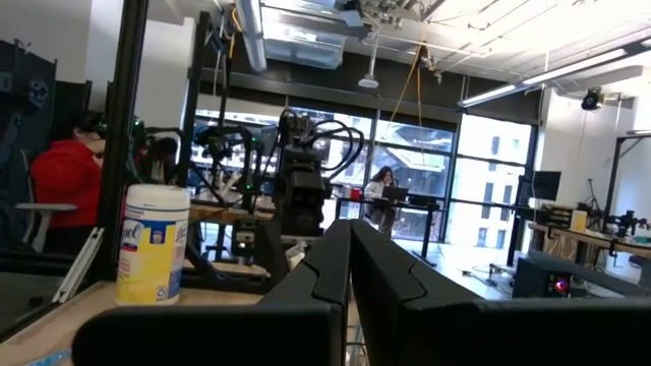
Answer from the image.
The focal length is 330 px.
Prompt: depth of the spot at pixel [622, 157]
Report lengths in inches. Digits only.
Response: 134.0

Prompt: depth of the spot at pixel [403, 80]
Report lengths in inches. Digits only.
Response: 192.2

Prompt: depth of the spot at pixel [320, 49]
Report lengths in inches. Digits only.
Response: 157.0

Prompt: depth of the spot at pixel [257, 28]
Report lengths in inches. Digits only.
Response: 129.3

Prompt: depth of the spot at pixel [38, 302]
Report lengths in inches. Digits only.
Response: 21.4

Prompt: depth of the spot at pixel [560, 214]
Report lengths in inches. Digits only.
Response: 133.1

